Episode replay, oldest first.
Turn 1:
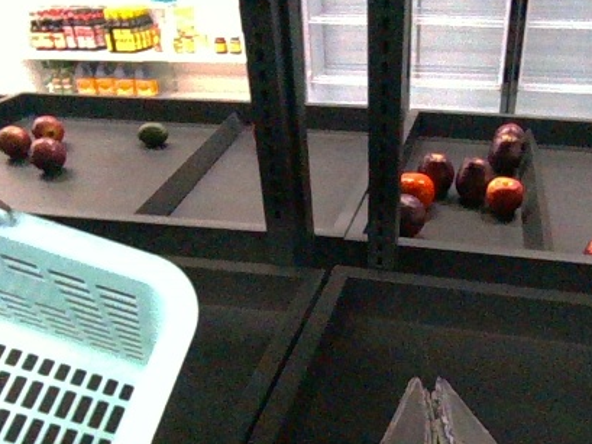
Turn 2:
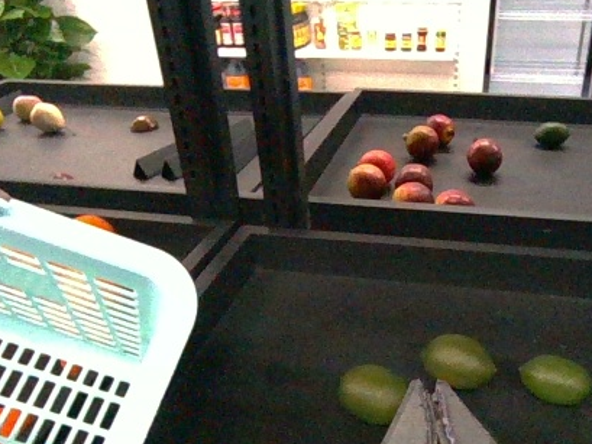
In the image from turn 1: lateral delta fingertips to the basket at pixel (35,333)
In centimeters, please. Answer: 27.2 centimetres to the left
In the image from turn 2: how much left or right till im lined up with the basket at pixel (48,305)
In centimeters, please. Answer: 22.9 centimetres to the left
